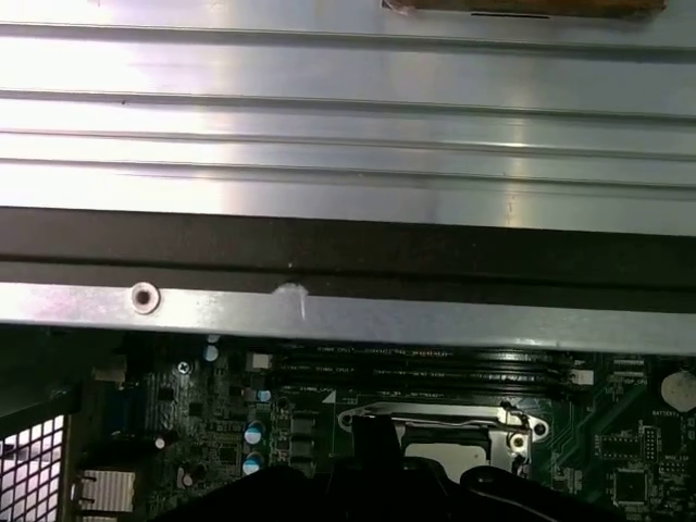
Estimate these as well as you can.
How far away does pixel column 625, row 54 sit from the point where this was shot?
About 24.0 centimeters
From pixel column 230, row 252, how far is pixel column 624, row 177?
About 24.8 centimeters
need distance pixel column 380, row 287 to pixel column 560, row 264
About 2.9 centimeters
